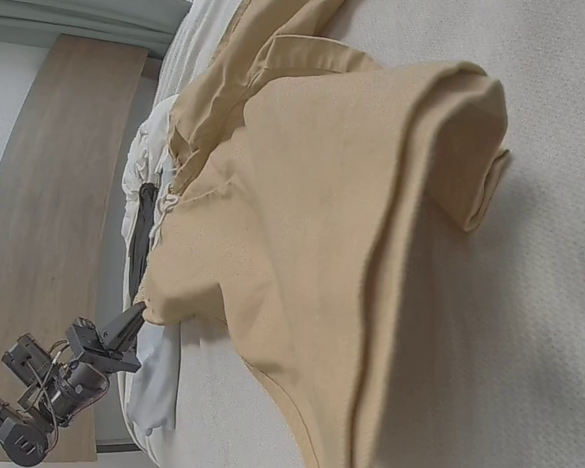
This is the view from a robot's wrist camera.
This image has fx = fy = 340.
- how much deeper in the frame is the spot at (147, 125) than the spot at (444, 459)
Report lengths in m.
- 0.550 meters.
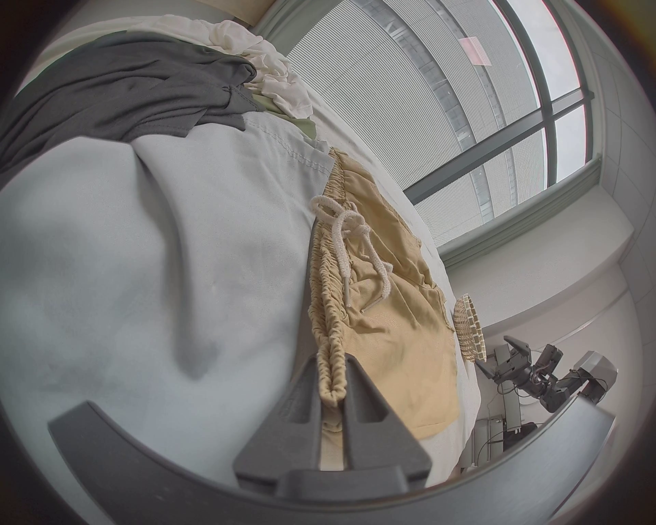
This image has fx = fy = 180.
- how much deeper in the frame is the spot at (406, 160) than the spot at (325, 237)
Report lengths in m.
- 1.022 meters.
